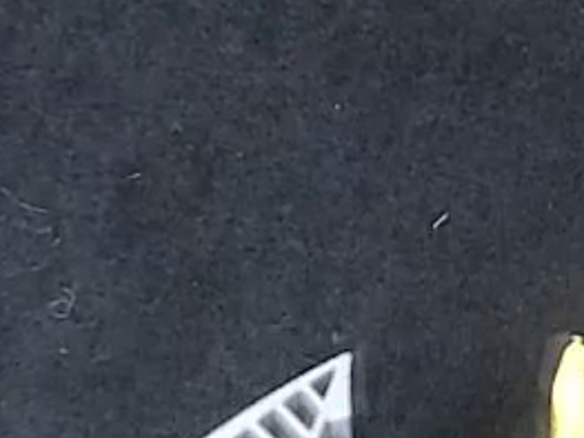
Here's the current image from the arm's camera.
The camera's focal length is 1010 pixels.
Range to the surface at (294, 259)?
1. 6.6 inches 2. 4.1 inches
1
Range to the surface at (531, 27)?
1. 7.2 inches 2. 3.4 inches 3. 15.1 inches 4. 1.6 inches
1
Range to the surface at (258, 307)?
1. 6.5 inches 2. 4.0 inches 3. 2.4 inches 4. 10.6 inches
1
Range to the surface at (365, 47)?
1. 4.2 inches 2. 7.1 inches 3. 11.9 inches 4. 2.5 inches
2
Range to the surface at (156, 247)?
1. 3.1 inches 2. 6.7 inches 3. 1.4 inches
2
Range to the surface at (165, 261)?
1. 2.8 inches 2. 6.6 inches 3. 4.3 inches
2
